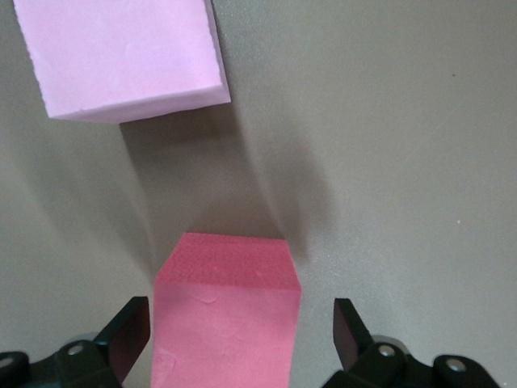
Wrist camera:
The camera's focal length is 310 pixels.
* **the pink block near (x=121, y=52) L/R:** left
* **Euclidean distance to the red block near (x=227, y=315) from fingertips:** 3.9 centimetres
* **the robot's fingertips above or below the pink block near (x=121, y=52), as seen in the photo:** below
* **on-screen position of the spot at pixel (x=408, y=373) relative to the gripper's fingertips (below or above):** below
